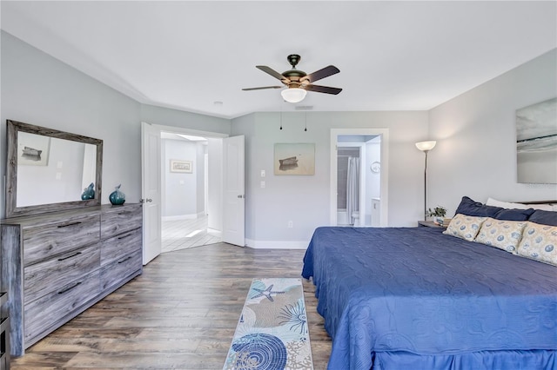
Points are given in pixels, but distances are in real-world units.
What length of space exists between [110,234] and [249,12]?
2.60m

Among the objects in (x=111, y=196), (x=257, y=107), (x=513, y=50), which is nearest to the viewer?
(x=513, y=50)

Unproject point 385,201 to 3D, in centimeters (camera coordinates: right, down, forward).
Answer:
(196, 31, 437)

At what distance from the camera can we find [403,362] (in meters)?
1.30

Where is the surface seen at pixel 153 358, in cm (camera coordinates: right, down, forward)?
(-90, 126, 173)

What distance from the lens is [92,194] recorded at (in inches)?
113

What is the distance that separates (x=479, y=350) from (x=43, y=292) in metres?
3.06

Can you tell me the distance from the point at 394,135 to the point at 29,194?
4.98m

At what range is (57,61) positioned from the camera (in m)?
2.50

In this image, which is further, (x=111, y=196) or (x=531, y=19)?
(x=111, y=196)

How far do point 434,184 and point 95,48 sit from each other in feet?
16.2

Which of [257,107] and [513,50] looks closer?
[513,50]

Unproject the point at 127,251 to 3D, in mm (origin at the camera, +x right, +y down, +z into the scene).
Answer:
(-1847, 815, 2928)

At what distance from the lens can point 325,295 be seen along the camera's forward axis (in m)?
1.93

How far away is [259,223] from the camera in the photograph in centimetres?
452

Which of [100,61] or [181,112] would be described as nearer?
[100,61]

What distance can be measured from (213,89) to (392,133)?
317 cm

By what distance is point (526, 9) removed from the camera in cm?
174

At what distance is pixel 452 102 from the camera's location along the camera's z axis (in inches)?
144

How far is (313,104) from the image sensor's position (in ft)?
13.1

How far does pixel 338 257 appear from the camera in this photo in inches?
73.4

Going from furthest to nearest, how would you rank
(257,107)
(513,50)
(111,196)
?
(257,107) > (111,196) > (513,50)

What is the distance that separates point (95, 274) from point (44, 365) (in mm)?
854
